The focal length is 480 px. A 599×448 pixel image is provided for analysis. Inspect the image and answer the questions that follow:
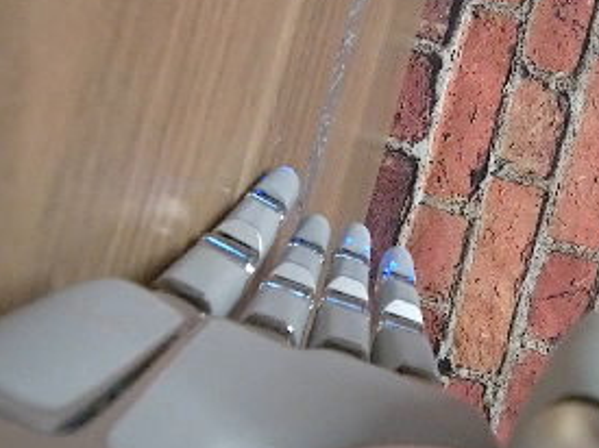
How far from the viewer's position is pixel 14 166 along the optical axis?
0.088 meters

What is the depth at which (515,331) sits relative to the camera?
0.454 m

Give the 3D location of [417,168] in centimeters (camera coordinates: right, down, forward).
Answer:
(12.4, -5.3, 48.8)

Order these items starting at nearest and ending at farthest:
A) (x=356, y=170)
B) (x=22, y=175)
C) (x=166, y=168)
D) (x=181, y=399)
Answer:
(x=181, y=399), (x=22, y=175), (x=166, y=168), (x=356, y=170)

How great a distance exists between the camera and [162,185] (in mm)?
128

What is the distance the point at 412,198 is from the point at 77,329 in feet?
1.446

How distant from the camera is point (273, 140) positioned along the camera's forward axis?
18.9 cm

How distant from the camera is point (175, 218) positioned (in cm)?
13.8

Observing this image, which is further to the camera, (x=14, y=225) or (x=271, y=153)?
(x=271, y=153)

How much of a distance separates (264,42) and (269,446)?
0.126 metres

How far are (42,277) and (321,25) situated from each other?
14.7 centimetres

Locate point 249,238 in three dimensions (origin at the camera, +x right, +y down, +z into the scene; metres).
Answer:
(-0.012, 0.004, 0.140)

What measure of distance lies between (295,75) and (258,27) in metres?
0.041

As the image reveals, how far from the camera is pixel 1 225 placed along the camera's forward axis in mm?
88

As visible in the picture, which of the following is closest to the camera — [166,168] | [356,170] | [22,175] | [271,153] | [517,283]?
[22,175]

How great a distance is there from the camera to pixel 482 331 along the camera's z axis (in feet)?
1.517

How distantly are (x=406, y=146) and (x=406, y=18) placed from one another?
131 millimetres

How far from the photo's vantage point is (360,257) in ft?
0.498

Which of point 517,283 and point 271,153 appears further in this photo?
point 517,283

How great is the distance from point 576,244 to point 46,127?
47.3 cm

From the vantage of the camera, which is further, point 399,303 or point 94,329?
point 399,303

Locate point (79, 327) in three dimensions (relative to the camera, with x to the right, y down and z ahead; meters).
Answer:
(-0.030, 0.014, 0.075)

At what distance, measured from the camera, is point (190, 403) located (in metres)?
0.068
